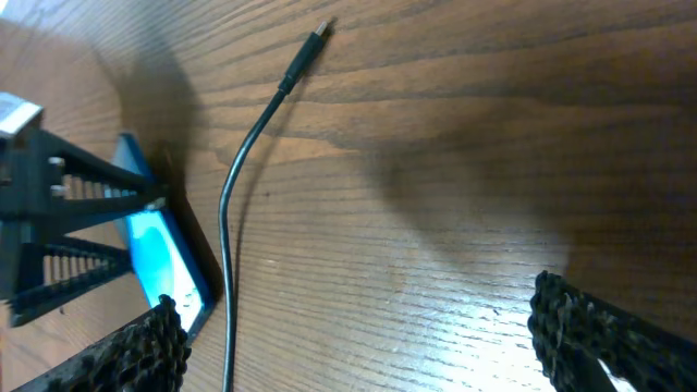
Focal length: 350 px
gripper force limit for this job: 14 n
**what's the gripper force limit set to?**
the gripper force limit is set to 14 n.

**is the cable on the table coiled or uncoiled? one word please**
uncoiled

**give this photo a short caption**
gripper view of a wooden tabletop

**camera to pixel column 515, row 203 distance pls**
approximately 11.6 centimetres

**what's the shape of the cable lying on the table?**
it's long and thin with a gentle curve.

